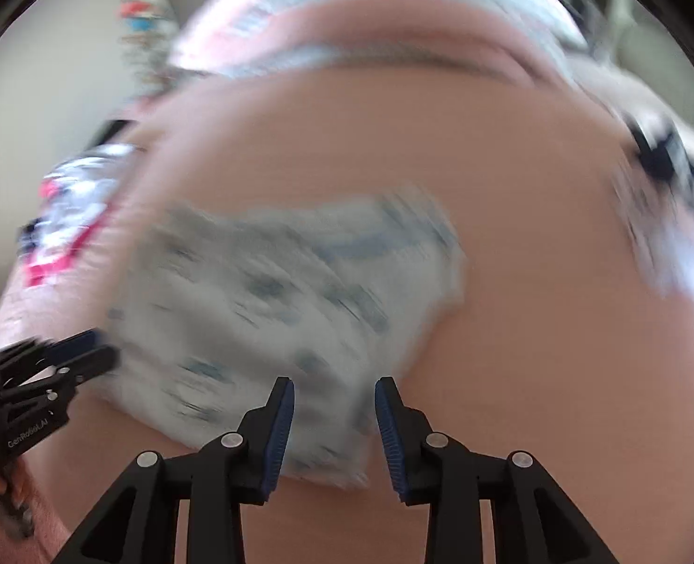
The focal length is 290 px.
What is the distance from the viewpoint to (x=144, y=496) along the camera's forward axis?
4.4 centimetres

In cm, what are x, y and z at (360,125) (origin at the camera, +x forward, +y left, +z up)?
(32.8, -1.9, 19.6)

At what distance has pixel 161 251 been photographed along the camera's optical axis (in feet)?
0.72

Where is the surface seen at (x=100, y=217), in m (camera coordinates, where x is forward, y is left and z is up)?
(0.337, 0.392, 0.116)

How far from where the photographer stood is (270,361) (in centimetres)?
15.1

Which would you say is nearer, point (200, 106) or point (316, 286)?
point (316, 286)

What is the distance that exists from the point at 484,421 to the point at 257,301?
0.15 m

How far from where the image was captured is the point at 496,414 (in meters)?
0.13

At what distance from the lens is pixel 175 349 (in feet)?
0.55

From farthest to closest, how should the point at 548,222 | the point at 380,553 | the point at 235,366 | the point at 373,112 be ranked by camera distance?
the point at 373,112 → the point at 548,222 → the point at 235,366 → the point at 380,553

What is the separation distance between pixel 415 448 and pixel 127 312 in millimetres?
224

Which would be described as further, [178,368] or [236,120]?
[236,120]

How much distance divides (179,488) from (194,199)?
1.056 ft

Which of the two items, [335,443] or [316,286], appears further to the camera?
[316,286]

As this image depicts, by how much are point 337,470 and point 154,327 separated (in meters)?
0.16

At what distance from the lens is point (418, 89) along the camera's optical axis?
0.39 metres

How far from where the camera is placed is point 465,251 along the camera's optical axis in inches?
7.59

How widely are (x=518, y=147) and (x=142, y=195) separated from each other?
1.692 feet

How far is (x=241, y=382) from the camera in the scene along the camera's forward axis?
0.15 m

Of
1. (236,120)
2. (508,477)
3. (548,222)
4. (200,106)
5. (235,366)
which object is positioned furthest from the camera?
(200,106)

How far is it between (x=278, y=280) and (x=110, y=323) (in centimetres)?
15.1

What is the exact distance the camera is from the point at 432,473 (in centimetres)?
6.5

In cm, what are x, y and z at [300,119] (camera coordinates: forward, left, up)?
(37.6, 6.5, 23.9)
